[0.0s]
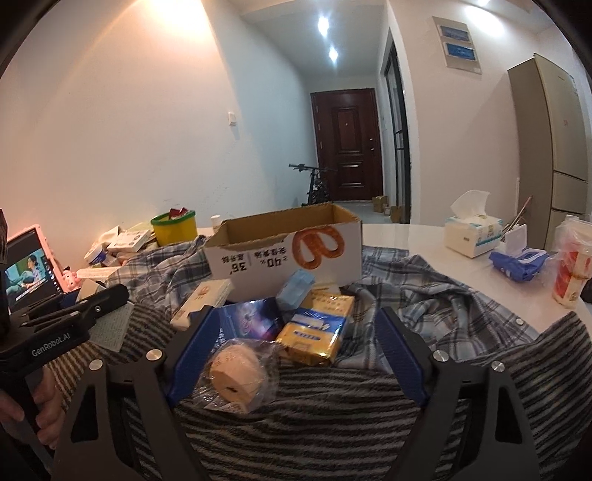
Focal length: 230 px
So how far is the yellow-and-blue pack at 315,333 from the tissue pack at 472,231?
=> Straight line: 37.5 centimetres.
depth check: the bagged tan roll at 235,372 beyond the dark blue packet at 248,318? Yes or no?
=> No.
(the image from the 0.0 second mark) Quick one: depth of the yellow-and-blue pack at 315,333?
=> About 19.5 centimetres.
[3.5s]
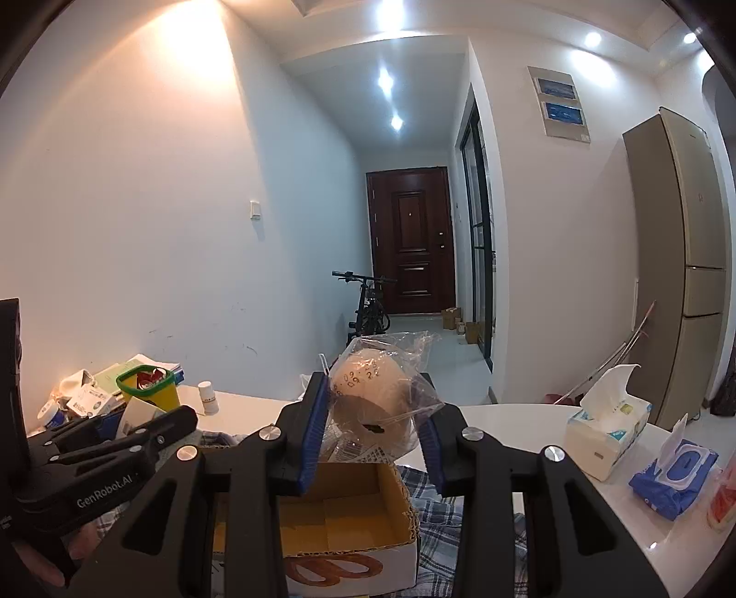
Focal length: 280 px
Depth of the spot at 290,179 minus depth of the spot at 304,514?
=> Just about 142.3 centimetres.
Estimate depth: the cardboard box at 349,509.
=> Somewhere near 24.4 centimetres.
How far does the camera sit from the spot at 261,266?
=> Depth: 137.1 centimetres.
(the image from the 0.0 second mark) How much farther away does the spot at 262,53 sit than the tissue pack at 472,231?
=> Roughly 132.0 centimetres farther from the camera.
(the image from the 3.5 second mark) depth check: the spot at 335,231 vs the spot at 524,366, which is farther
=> The spot at 335,231 is the farther one.
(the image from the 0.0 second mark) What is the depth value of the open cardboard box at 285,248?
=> It's about 29.1 centimetres away.
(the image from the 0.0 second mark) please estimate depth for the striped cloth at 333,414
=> Approximately 11.9 centimetres.
